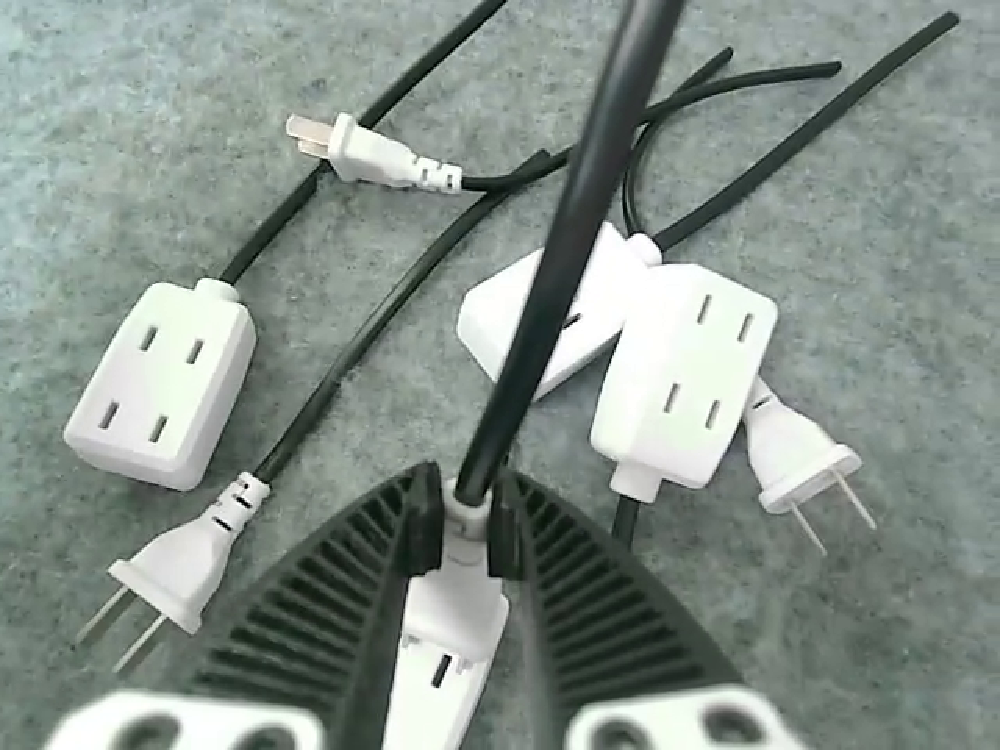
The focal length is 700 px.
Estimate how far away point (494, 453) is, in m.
0.123
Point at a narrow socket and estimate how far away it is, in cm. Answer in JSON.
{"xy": [441, 674], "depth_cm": 15.0}
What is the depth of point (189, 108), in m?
0.235
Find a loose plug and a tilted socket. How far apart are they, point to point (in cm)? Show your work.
Loose plug: pixel (797, 455), depth ~ 16.9 cm
Tilted socket: pixel (500, 319), depth ~ 17.1 cm
Difference across the image ~ 7.8 cm
Depth difference = 17.1 - 16.9 = 0.2 cm
Straight-line distance = sqrt(difference across the image**2 + depth difference**2) = sqrt(7.8**2 + 0.2**2) = 7.8 cm
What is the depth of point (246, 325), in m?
0.189
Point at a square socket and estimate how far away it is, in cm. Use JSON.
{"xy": [683, 375], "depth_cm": 17.0}
